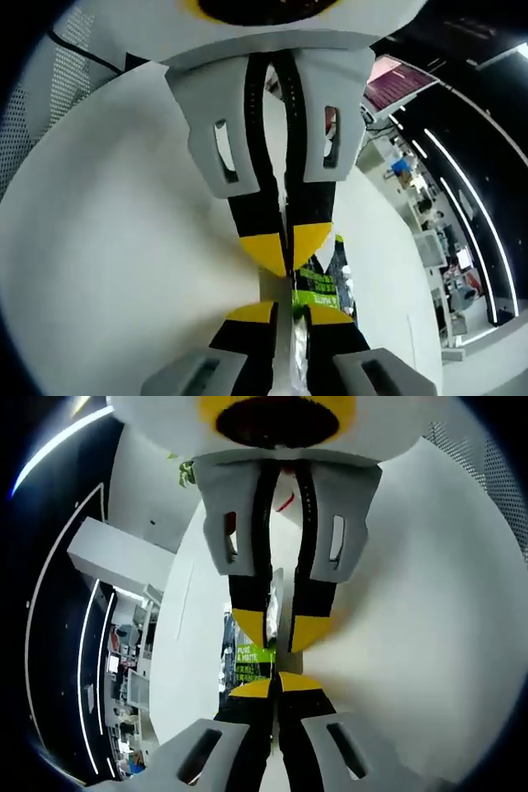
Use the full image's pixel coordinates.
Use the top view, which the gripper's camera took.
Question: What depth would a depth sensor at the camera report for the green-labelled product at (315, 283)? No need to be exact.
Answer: 13 centimeters.

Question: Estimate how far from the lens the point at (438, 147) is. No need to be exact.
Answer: 335 centimeters.

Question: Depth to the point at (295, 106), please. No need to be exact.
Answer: 7 centimeters.

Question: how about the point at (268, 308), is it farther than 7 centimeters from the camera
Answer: Yes.

